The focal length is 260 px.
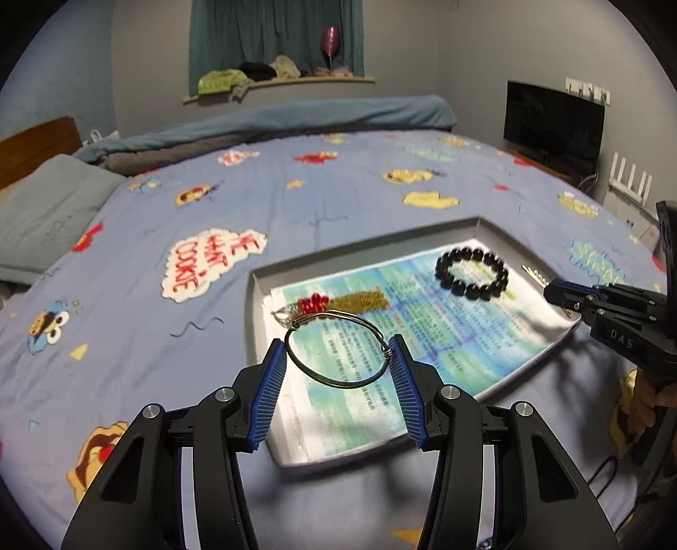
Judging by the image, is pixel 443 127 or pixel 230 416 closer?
pixel 230 416

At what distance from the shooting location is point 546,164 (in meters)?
1.063

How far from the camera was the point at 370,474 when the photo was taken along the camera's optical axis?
129mm

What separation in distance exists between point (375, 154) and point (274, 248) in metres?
0.515

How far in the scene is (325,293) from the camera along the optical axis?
263mm

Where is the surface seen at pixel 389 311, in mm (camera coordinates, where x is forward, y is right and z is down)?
(241, 47, 30)

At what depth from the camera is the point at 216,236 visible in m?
0.363

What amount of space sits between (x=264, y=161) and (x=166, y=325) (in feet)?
1.960

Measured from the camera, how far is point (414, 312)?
0.237 metres

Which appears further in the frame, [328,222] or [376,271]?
[328,222]

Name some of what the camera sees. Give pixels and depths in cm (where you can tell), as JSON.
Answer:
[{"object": "thin dark wire bangle", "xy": [339, 383]}, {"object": "blue cartoon-print bedspread", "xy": [169, 203], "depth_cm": 50.0}, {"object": "grey tray", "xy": [368, 250], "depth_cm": 28.2}, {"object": "TV", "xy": [554, 123]}]

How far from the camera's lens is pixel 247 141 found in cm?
91.6

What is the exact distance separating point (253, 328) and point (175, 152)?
996 mm

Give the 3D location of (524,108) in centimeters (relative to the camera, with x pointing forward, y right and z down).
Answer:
(104.2, 115.6, -106.1)

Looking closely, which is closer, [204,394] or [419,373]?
[419,373]

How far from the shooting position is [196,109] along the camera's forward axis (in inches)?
60.95

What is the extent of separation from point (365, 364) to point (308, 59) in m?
2.954

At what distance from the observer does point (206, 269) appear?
302 mm
